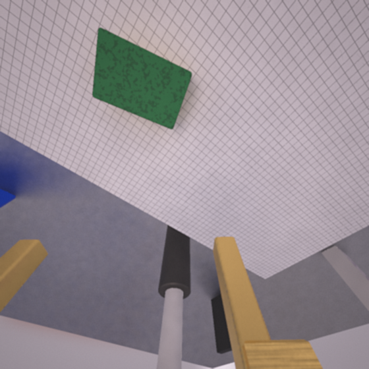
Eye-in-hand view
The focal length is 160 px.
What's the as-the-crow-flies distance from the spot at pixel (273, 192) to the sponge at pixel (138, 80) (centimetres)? The spot at pixel (273, 192) and the sponge at pixel (138, 80) sit about 27.1 centimetres from each other.
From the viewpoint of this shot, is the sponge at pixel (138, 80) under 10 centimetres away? no
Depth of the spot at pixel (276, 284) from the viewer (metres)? From where the picture was taken, the spot at pixel (276, 284) is about 2.092 metres away.
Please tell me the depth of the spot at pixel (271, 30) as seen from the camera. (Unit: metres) Along the camera's viewing axis, the spot at pixel (271, 30) is 0.178 metres out.
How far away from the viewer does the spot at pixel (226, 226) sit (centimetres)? Looking through the camera, the spot at pixel (226, 226) is about 33.4 centimetres away.
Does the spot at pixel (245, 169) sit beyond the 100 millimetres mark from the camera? yes
